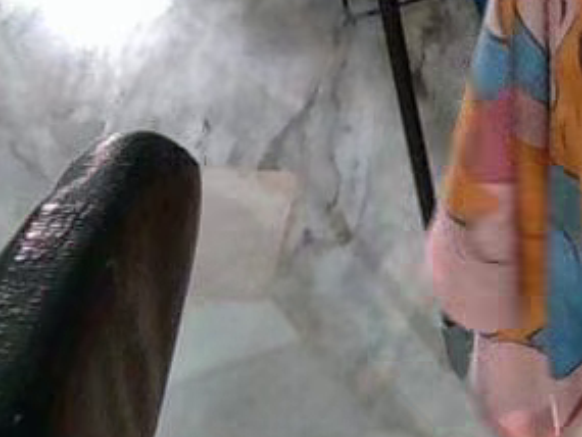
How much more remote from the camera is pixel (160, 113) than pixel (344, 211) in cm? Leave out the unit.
16.6
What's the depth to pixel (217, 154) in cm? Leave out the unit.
110.9
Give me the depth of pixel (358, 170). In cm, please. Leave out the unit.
104.5
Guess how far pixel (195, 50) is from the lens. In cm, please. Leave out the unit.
125.2
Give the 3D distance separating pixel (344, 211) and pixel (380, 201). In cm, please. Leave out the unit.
4.7
